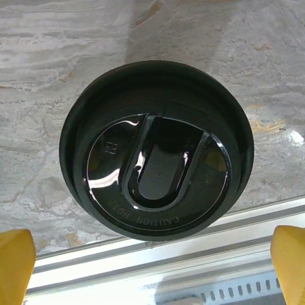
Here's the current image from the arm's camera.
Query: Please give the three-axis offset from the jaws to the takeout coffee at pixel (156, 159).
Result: 2 mm right; 18 mm up; 25 mm forward.
